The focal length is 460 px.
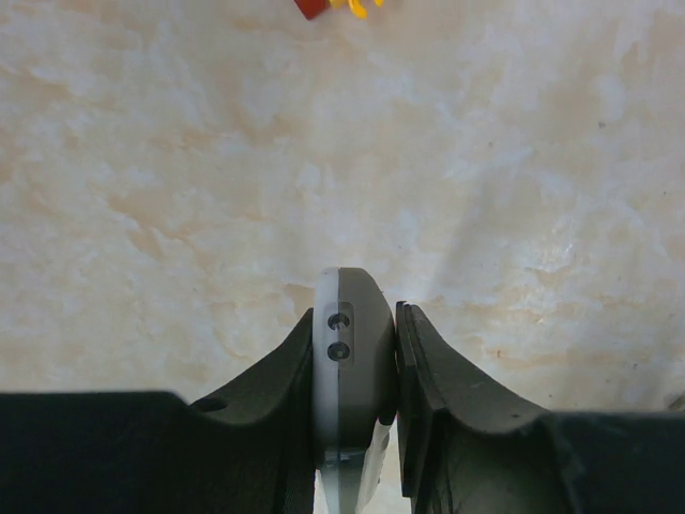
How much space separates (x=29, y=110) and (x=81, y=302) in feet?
0.401

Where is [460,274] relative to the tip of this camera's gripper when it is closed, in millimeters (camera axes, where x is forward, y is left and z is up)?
(135, -66, 8)

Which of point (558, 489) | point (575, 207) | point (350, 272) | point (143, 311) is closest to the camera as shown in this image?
point (558, 489)

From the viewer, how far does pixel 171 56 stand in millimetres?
270

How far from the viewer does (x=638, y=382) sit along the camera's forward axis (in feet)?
0.951

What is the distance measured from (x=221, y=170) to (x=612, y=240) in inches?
9.47

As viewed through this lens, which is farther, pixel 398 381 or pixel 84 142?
pixel 84 142

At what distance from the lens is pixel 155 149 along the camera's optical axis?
284 mm

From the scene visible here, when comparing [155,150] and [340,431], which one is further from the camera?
[155,150]

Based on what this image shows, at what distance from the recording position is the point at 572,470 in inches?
1.50

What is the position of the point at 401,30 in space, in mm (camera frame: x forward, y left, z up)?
(255, -33, 126)

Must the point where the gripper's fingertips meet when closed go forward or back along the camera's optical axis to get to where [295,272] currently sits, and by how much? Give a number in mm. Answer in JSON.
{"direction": "forward", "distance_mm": 145}

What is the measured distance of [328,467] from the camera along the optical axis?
0.345ft

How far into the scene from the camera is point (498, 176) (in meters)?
0.268

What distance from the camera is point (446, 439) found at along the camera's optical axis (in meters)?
0.071

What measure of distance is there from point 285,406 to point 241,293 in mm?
230

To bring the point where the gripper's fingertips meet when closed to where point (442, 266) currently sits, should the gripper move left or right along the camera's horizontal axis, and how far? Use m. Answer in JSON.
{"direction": "right", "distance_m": 0.054}

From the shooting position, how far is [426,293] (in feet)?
0.949

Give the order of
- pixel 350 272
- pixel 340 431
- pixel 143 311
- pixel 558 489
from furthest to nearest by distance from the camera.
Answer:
pixel 143 311 → pixel 350 272 → pixel 340 431 → pixel 558 489

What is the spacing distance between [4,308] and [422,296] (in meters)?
0.278

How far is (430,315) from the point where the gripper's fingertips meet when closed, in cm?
15.2

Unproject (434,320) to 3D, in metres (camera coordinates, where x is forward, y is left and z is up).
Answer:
(0.293, -0.059, -0.041)

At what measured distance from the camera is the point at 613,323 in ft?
0.926

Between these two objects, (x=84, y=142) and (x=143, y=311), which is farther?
(x=143, y=311)

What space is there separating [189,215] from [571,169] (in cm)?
23.1

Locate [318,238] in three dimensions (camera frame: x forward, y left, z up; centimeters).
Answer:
(28.7, 1.5, 1.2)

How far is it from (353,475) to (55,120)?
0.931 ft
